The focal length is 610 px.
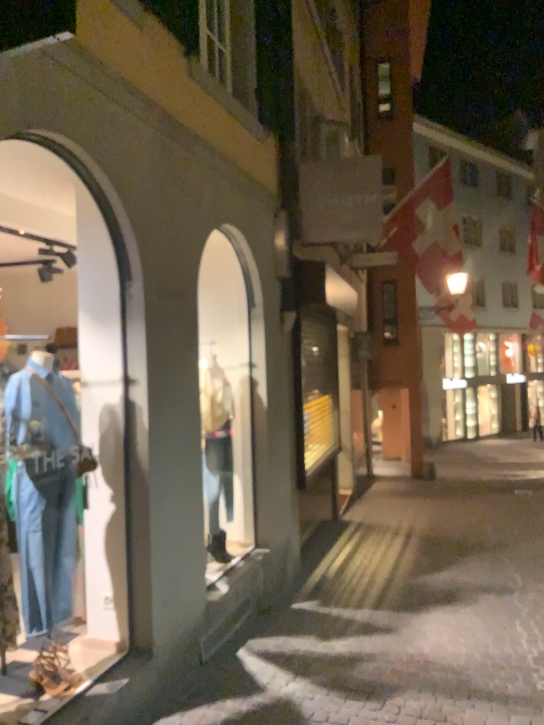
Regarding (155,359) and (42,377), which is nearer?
(42,377)

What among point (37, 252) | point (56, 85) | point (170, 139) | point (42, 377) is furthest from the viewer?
point (37, 252)

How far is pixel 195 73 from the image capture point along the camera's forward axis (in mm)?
4078

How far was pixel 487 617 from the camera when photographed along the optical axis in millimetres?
4648

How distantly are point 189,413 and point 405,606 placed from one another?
2.52 meters

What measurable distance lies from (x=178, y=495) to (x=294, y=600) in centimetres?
185

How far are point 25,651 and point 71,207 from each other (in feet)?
8.10

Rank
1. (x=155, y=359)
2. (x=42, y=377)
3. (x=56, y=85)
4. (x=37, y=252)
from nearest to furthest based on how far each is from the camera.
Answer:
(x=56, y=85) < (x=42, y=377) < (x=155, y=359) < (x=37, y=252)

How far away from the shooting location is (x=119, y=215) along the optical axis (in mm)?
3242

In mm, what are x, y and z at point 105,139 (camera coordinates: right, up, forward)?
(-823, 1071, 3039)

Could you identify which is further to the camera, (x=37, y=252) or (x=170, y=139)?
(x=37, y=252)

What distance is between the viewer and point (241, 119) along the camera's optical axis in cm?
490

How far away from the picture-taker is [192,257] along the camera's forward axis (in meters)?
3.89

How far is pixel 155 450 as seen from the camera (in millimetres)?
3377

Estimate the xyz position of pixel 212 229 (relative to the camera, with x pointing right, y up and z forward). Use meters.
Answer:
(-0.42, 0.89, 4.38)

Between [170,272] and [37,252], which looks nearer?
[170,272]

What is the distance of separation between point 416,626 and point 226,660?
147cm

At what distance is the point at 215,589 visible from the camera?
4234 millimetres

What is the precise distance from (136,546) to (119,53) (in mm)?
2592

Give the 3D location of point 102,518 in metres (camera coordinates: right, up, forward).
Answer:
(-0.94, -0.91, 3.40)

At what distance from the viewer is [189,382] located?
12.0 feet

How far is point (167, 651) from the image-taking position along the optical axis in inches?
135

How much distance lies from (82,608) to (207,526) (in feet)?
3.24
